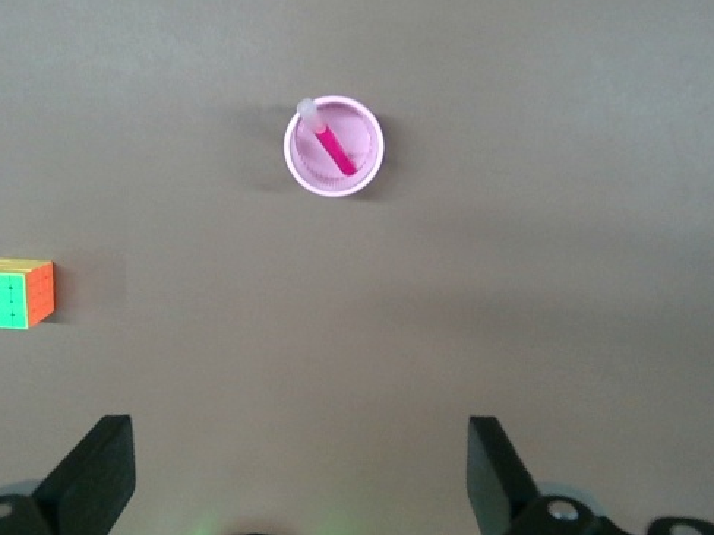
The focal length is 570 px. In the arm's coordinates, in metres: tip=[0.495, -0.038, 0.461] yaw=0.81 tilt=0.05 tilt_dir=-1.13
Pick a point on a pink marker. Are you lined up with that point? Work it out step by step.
Pink marker: at (309, 111)
Where the gripper would land: (335, 238)
Error right in the picture ≈ -0.019 m
Error up in the picture ≈ 0.128 m
Picture right, in the arm's axes = (cos(yaw), sin(yaw)) = (cos(0.81), sin(0.81)) = (0.689, 0.724)
Picture up, in the arm's axes = (-sin(yaw), cos(yaw)) = (-0.724, 0.689)
Move = error right × picture right + error up × picture up = -0.019 × (0.689, 0.724) + 0.128 × (-0.724, 0.689) = (-0.106, 0.074) m
New position = tip + move = (0.495, -0.038) + (-0.106, 0.074) = (0.389, 0.036) m
Distance to move = √((-0.106)² + 0.074²) = 0.129 m
Lined up (within 0.02 m)? 0.129 ≥ 0.02, so no
